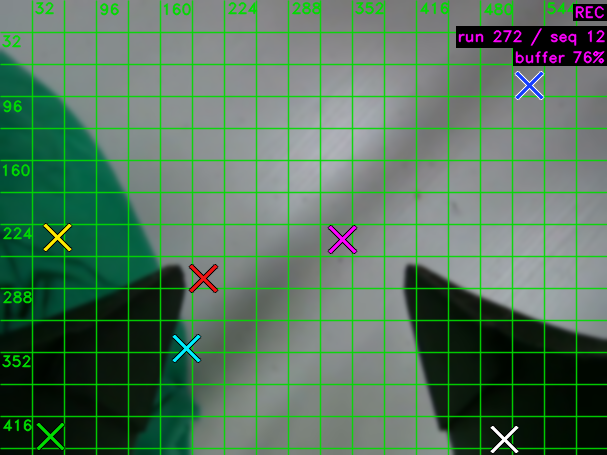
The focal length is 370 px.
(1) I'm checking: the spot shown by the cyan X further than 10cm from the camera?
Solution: yes
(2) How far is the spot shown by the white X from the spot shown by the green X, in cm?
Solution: 9.5cm
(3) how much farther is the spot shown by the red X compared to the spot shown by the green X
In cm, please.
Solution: 18.0cm
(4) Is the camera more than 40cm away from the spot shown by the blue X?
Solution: no
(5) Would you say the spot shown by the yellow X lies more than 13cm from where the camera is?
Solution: yes
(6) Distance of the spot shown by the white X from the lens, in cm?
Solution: 7.9cm
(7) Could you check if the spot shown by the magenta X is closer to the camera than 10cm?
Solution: no
